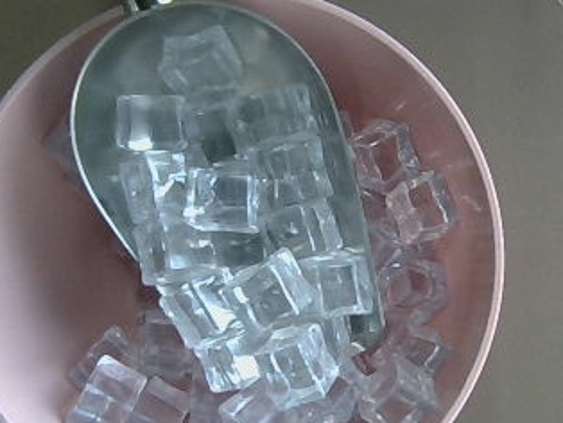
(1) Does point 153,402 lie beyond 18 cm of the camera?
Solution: Yes
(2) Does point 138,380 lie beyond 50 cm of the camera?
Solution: No
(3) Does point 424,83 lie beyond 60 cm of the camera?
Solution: No
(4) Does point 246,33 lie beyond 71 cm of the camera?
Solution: No
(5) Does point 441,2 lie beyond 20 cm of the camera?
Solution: Yes
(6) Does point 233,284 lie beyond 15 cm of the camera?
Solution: Yes
